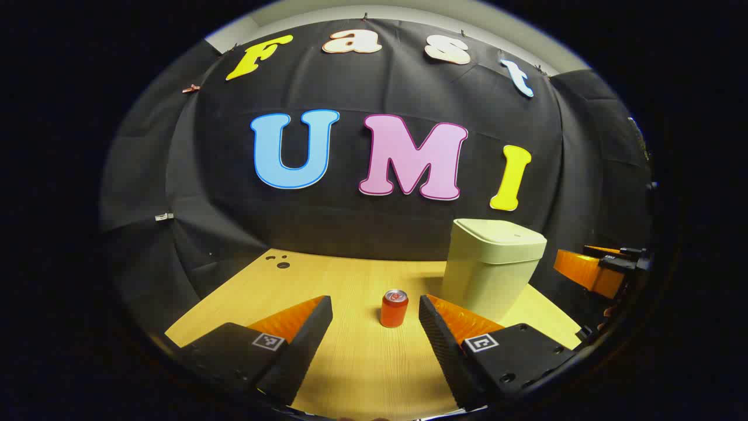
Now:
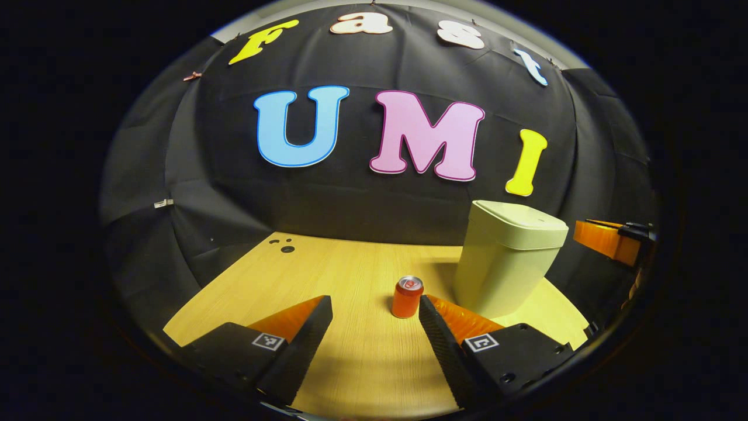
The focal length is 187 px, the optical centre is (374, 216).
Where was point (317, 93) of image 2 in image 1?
[310, 117]
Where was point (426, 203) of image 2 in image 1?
[412, 221]
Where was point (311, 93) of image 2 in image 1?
[304, 117]
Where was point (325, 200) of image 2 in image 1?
[318, 220]
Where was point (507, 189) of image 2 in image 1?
[492, 205]
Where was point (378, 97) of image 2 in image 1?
[367, 121]
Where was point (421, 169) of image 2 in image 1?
[406, 191]
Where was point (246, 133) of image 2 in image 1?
[243, 153]
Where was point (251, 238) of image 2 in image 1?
[248, 254]
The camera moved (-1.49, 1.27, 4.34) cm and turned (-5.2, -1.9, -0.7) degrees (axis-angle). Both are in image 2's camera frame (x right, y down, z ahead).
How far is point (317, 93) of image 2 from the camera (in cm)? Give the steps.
Match in image 1: (310, 117)
Lens distortion: too large to triangulate
Depth ≈ 45.4 cm
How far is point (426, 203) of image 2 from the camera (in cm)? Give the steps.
Match in image 1: (412, 221)
Lens distortion: small
With the camera's turn undone = (412, 221) rotated by (5.2, 1.9, 0.7) degrees = (419, 204)
Shift in x = 419 - 426 = -7 px, too small to triangulate
Depth ≈ 61.5 cm
